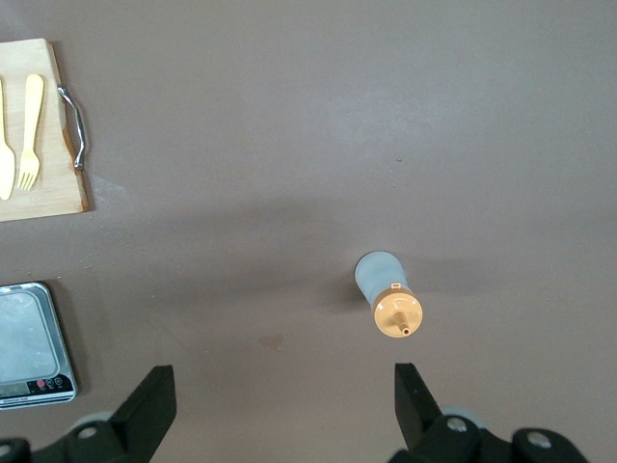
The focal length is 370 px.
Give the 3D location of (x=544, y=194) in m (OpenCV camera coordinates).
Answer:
(0.336, -0.056, 0.532)

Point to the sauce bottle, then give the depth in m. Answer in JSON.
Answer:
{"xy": [389, 298], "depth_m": 0.407}

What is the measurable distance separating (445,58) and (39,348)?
0.73m

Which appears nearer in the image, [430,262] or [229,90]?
[229,90]

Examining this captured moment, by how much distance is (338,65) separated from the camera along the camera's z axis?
0.51 meters

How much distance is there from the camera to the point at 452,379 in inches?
23.44

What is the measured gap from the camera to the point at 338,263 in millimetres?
563

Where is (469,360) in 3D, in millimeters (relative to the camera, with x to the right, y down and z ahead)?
(252, 202, 588)

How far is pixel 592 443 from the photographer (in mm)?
609

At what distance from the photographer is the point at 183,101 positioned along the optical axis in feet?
1.72

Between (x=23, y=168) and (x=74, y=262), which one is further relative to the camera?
(x=74, y=262)

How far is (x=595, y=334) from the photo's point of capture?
57.2 centimetres

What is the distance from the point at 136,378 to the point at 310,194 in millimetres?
418

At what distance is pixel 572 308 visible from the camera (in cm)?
56.5

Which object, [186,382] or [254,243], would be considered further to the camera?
[186,382]

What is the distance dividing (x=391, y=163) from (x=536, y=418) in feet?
1.58

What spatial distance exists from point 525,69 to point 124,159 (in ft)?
1.89

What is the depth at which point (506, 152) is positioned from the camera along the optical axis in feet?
1.71
